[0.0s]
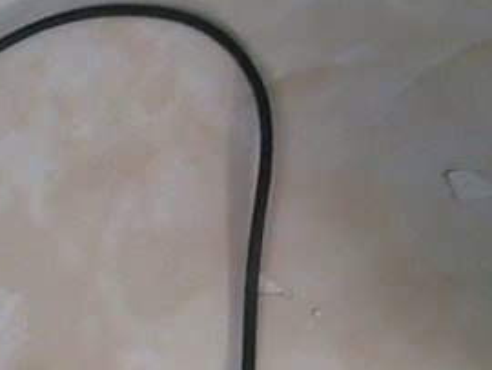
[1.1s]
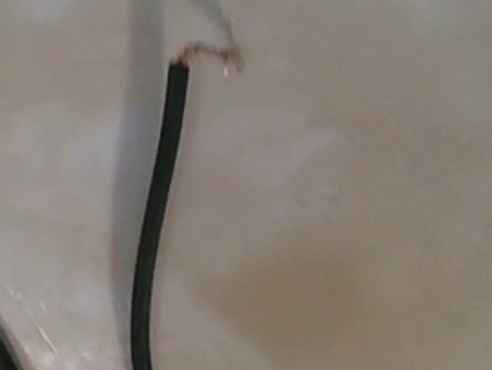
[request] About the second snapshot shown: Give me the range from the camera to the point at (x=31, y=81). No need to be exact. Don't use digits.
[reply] One hundred sixteen millimetres.
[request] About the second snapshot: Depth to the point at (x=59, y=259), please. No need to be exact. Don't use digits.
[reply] One hundred nineteen millimetres.
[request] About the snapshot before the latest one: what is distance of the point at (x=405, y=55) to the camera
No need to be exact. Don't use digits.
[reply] One hundred fifty-nine millimetres.
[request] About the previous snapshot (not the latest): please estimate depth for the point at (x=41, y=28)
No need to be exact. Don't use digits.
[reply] Two hundred one millimetres.
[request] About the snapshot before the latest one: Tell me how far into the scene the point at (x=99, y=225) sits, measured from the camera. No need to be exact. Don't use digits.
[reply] One hundred eighty-eight millimetres.
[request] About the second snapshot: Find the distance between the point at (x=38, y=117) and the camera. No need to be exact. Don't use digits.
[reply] One hundred seventeen millimetres.
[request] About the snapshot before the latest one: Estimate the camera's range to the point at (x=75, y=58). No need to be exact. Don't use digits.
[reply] One hundred ninety-six millimetres.
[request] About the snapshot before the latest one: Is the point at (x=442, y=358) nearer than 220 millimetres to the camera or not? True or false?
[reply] True.
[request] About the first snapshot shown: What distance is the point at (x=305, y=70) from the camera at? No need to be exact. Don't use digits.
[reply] One hundred sixty-eight millimetres.
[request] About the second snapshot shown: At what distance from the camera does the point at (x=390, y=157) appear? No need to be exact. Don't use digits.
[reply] One hundred thirteen millimetres.
